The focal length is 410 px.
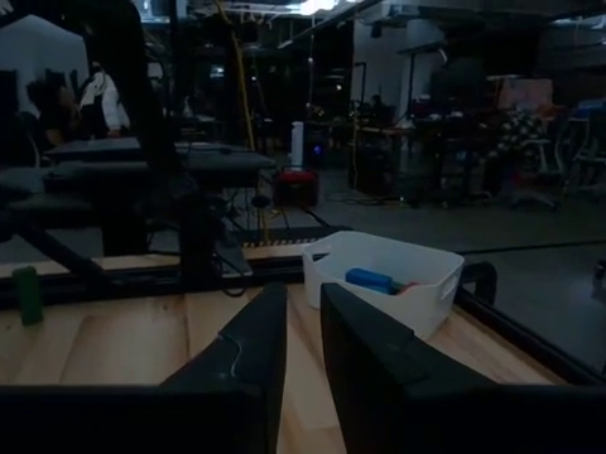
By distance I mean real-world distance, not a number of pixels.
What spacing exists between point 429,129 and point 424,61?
1.117 meters

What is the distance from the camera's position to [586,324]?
7.593 feet

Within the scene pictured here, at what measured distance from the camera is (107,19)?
0.442m

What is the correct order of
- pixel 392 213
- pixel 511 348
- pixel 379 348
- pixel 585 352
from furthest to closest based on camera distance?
pixel 392 213 > pixel 585 352 > pixel 511 348 > pixel 379 348

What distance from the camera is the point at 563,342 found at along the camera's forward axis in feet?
7.005

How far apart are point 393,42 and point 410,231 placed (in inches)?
106.90

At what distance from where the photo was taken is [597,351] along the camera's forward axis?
207.3 centimetres

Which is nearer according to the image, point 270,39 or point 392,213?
point 392,213

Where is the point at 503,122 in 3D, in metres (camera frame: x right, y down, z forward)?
(2.164, -1.134, 4.661)

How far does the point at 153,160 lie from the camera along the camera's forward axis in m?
0.541

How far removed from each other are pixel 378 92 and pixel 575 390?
559.7 cm

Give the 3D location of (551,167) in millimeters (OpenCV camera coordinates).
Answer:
(2802, -681, 4903)

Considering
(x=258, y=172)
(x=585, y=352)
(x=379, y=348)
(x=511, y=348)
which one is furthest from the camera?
(x=585, y=352)

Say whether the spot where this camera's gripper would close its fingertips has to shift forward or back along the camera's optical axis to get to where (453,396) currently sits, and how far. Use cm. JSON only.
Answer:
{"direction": "back", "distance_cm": 6.2}

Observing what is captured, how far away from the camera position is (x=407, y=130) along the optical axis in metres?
4.747

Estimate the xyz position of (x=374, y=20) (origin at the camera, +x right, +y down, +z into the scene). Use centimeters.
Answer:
(86.7, -254.5, 514.3)

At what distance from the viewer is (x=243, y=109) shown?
123.7cm

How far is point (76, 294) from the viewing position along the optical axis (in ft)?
1.855

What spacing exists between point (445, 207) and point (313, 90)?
2.175m

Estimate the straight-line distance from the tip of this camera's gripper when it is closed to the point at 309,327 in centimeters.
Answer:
44.5

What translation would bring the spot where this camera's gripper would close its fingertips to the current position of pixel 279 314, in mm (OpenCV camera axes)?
(-6, -1, -25)

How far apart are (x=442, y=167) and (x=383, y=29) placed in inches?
74.78

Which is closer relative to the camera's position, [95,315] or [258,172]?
[95,315]

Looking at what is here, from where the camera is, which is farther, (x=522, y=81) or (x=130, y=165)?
(x=522, y=81)

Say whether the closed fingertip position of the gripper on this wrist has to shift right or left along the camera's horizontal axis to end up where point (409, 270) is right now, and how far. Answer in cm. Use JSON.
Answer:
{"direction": "right", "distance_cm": 15.4}

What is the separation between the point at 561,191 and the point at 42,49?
584.3 centimetres

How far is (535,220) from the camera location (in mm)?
4297
